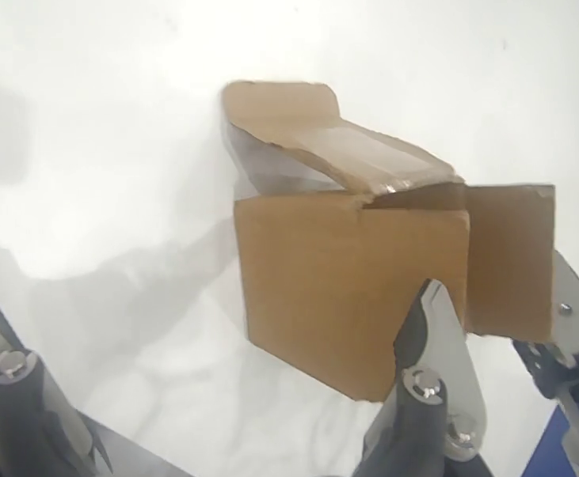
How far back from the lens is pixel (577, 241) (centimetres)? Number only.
52.6
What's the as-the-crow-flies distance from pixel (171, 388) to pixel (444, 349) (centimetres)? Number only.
14.9
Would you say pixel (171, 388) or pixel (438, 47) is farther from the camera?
pixel (438, 47)
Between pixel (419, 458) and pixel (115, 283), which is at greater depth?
pixel (115, 283)
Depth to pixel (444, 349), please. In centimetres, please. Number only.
8.7
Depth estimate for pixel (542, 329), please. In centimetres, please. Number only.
16.3
